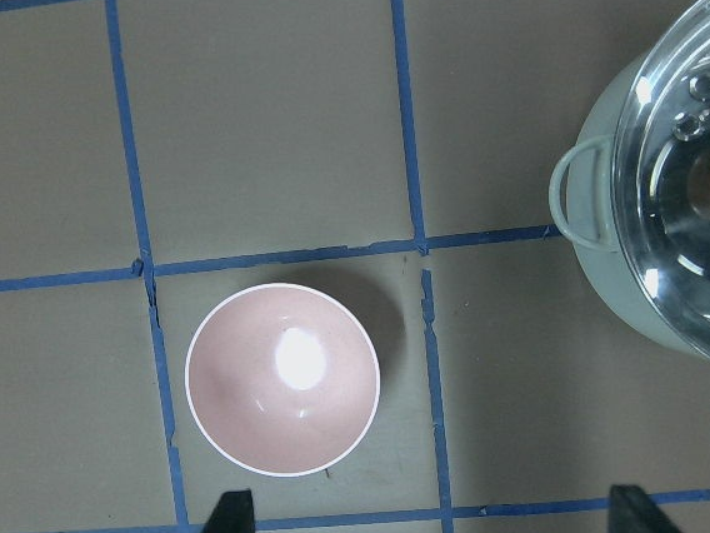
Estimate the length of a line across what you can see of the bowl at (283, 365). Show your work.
True span ≈ 14.8 cm
Edge pixels: (282, 283), (282, 476)
Span in the image = 476 - 283 = 193 px
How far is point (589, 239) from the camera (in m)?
0.360
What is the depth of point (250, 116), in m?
0.486
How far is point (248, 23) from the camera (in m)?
0.478
